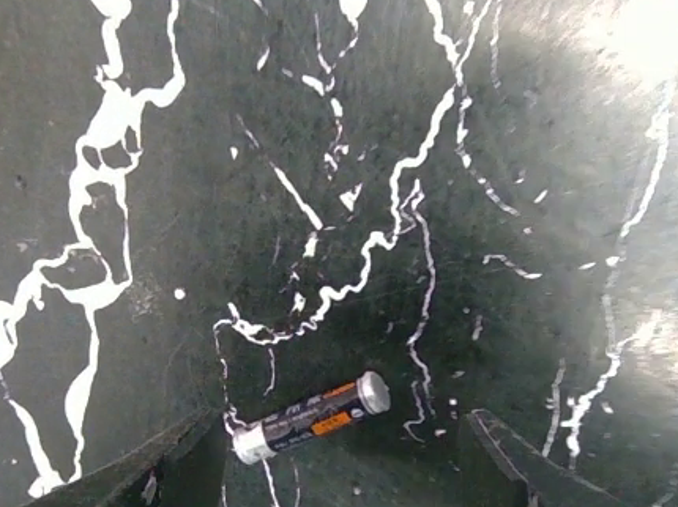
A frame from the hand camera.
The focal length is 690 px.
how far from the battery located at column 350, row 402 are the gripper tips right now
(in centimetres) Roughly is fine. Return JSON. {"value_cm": 2}
